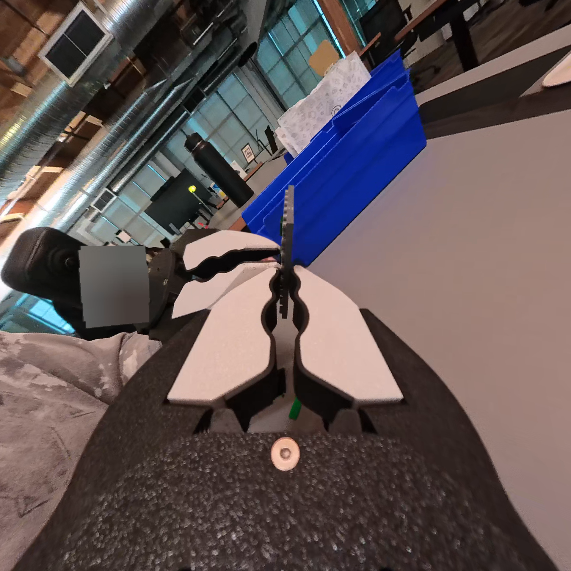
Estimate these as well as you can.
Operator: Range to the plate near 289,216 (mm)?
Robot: 115
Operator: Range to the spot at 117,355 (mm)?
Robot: 360
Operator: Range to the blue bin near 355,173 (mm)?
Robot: 340
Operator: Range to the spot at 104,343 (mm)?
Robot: 363
